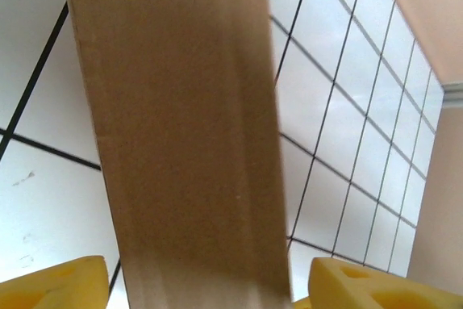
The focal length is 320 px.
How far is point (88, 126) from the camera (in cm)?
21.4
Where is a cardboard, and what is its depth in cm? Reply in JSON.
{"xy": [171, 32], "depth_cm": 7.3}
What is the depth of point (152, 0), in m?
0.071
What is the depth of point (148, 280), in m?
0.085
